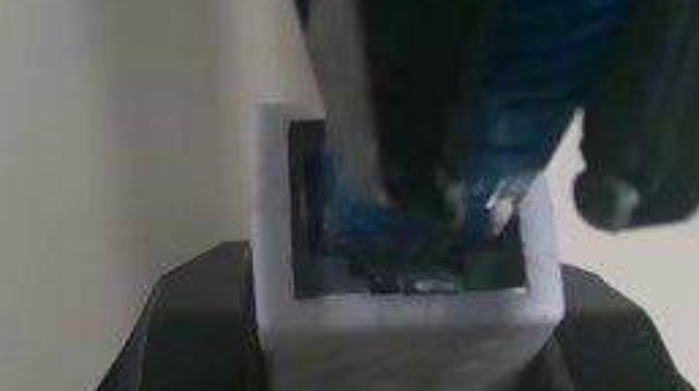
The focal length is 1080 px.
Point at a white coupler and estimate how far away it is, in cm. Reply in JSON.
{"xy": [403, 340], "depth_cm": 7.4}
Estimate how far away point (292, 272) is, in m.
0.074
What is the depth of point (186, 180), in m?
0.109
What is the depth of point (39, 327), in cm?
10.2
